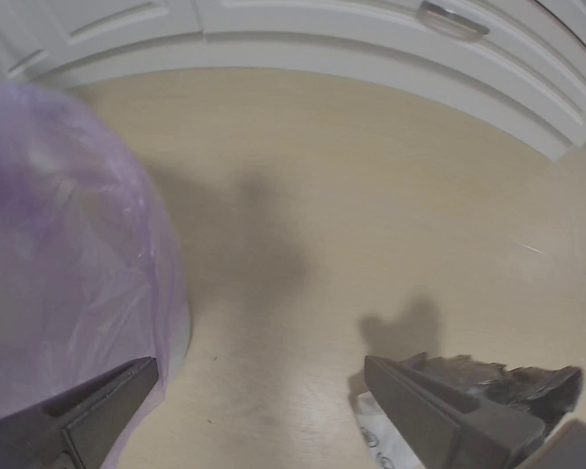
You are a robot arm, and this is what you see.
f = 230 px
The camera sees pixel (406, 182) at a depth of 0.31 meters.
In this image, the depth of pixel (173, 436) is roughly 0.18 meters.
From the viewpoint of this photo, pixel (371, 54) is 0.33 meters away.
